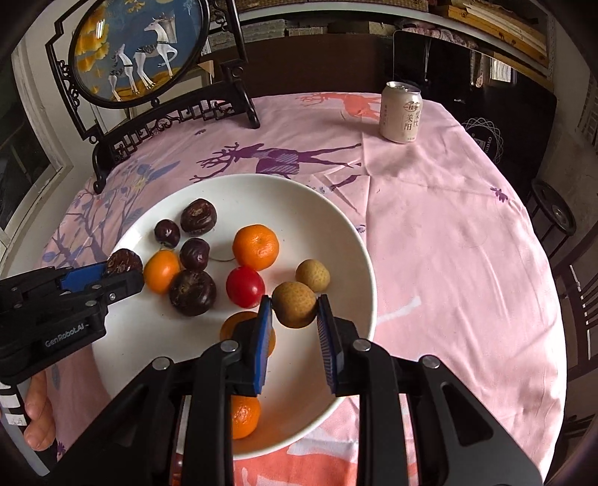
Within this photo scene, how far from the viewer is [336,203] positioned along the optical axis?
23.3cm

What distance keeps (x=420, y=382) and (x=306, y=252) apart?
14.8cm

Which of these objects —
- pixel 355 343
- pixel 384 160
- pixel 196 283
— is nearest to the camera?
pixel 355 343

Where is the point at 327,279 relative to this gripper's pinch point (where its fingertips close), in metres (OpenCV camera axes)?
(0.022, -0.011, 0.037)

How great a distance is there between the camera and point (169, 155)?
364 mm

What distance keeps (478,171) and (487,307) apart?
8.20 inches

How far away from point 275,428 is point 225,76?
0.515 m

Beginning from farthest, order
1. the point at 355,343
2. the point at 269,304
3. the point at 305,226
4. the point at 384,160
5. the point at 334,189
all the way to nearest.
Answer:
the point at 384,160, the point at 334,189, the point at 305,226, the point at 269,304, the point at 355,343

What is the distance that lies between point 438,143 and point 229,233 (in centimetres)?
34.5

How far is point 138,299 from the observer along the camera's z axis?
0.609 ft

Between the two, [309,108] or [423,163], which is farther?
[309,108]

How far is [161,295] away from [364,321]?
0.179m

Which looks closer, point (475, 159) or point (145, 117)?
point (475, 159)

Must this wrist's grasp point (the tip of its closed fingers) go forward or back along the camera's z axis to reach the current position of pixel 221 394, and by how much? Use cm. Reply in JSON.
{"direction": "back", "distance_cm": 7.7}

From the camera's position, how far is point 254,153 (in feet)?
1.034

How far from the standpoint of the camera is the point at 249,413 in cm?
10.3

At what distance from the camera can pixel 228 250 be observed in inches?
8.25

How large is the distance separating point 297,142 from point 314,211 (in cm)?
17.4

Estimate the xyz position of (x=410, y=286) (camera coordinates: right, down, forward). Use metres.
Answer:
(0.095, 0.035, 0.172)

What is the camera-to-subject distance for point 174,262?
0.586ft

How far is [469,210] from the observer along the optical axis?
8.14 inches

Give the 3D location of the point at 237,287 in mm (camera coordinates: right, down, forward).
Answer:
(-43, 31, 161)

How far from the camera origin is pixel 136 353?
0.152 metres

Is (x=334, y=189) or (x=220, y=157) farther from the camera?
(x=220, y=157)

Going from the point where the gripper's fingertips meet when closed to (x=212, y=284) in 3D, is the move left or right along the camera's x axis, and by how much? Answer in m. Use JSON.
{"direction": "left", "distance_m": 0.067}

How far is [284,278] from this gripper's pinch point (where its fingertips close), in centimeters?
6.0

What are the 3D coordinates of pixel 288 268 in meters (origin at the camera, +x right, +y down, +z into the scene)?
(-0.006, 0.020, 0.192)
